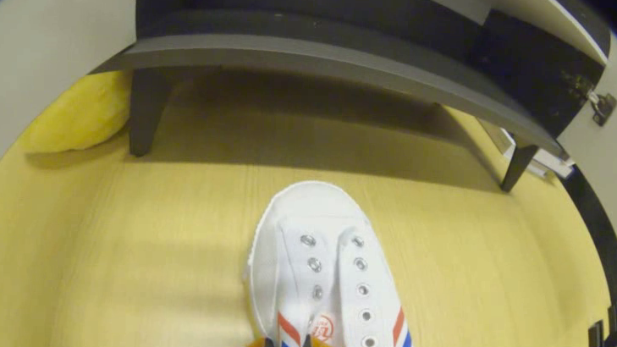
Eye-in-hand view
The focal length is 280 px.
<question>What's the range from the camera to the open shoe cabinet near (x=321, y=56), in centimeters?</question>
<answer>16.4cm</answer>
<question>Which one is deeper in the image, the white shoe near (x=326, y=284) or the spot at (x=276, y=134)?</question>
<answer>the spot at (x=276, y=134)</answer>
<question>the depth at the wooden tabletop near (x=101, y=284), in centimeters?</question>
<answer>13.9cm</answer>
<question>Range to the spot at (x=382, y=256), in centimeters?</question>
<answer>16.4cm</answer>
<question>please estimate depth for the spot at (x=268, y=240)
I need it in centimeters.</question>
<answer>15.7cm</answer>
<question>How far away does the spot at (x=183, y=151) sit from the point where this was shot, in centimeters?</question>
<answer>25.1cm</answer>
